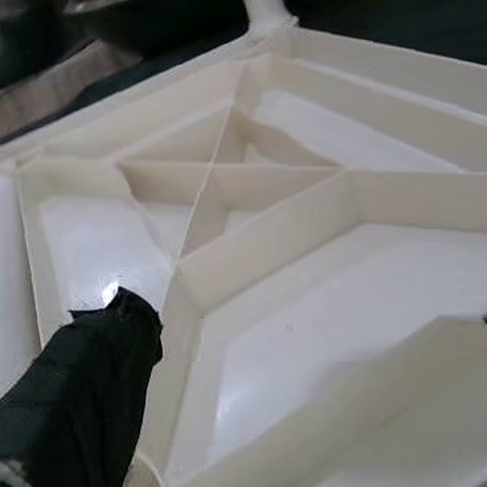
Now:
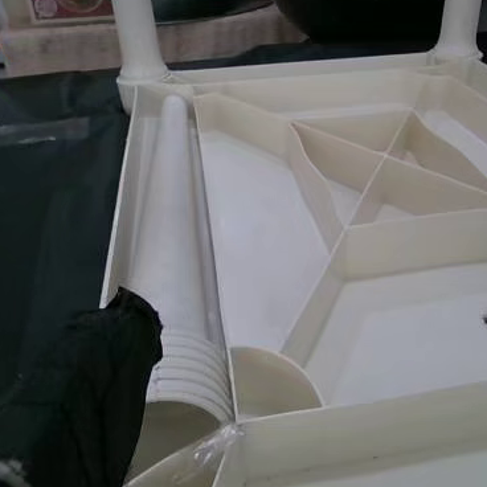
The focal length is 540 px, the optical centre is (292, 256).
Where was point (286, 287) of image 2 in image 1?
hidden
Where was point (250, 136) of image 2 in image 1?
[88, 189]
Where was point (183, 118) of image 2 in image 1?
[11, 198]
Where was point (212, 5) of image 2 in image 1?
[36, 60]
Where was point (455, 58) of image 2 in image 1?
[272, 32]
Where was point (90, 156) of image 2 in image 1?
out of view
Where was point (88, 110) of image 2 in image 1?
out of view
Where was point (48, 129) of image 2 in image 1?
out of view
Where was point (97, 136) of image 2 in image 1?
out of view
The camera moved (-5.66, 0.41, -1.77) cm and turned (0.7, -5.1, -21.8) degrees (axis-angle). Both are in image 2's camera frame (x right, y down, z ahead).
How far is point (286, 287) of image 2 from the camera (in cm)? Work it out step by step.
Match in image 1: hidden, so can't triangulate
Depth by eye ≈ 26.8 cm
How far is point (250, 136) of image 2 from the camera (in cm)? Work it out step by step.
Match in image 1: (88, 189)
Lens distortion: small
Without the rotation = (88, 189) rotated by (-0.7, 5.1, 21.8) degrees = (177, 137)
Disparity in x = 177 - 250 = -73 px
Pixels from centre = 177 - 292 = -115 px
Depth = (focal length * move right - pixels from centre * move ahead) / disparity = (540 * (-5.66) - (-115) * (-1.77)) / (-73) = (-3056.4 - 203.55) / (-73) = -3259.95 / (-73) = 44.7 cm
